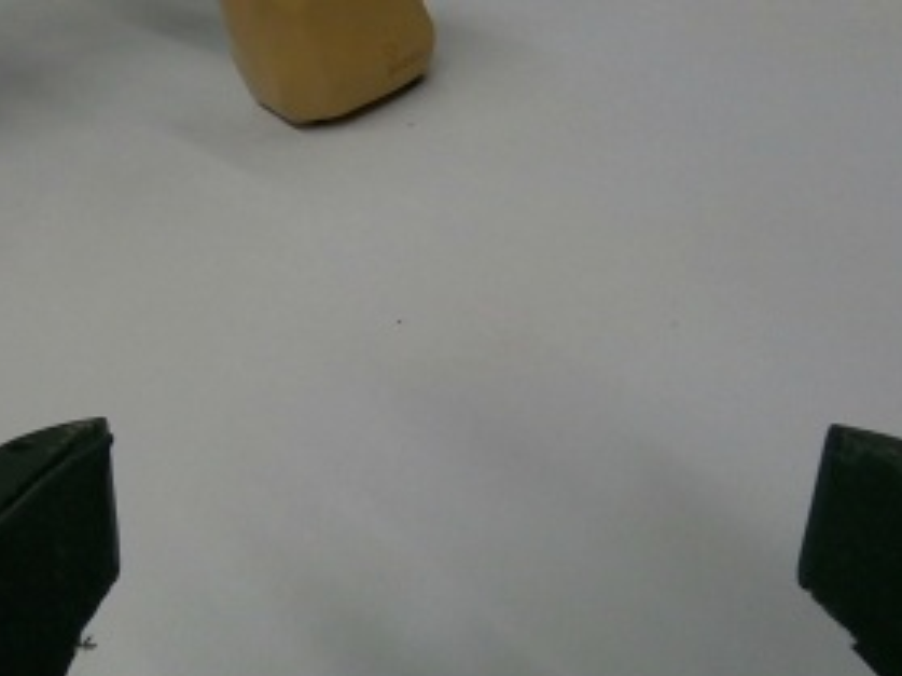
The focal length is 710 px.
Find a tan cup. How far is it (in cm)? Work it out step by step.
Location: (328, 56)
Edge pixels: (237, 61), (428, 61)
Span in pixels = 428 - 237 = 191 px
True span ≈ 7.8 cm
Depth = focal length * true span / span in pixels = 710 * 7.8 / 191 = 29.0 cm
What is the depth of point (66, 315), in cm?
24.2
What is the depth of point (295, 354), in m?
0.210
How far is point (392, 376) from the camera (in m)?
0.198
